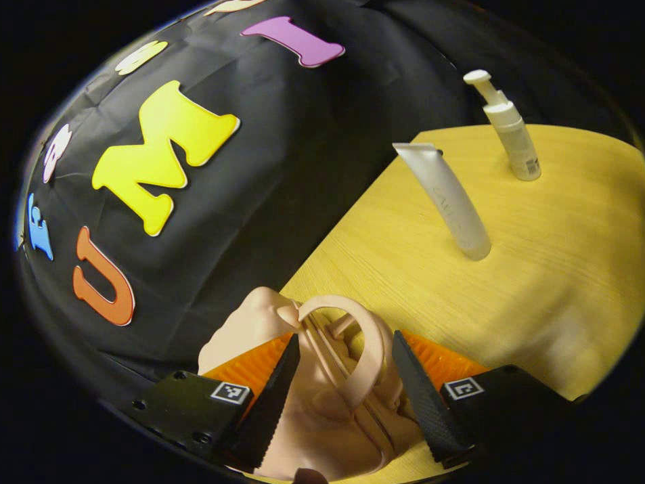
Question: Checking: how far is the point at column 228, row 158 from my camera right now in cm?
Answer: about 34.1 centimeters

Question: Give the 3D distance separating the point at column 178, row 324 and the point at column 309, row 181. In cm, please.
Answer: about 52.2 centimeters

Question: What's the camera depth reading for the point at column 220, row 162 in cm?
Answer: about 33.8 centimeters

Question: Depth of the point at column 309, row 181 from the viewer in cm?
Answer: about 42.0 centimeters

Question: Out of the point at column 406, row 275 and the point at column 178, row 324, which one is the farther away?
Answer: the point at column 178, row 324

